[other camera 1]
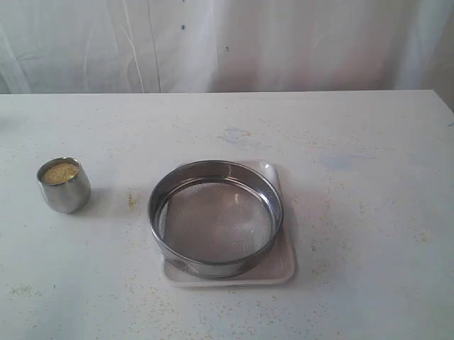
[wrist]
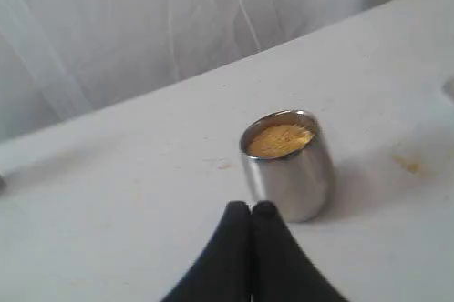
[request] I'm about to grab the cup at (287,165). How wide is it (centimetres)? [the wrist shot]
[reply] 6.7
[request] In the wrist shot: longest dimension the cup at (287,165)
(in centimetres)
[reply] 9.6
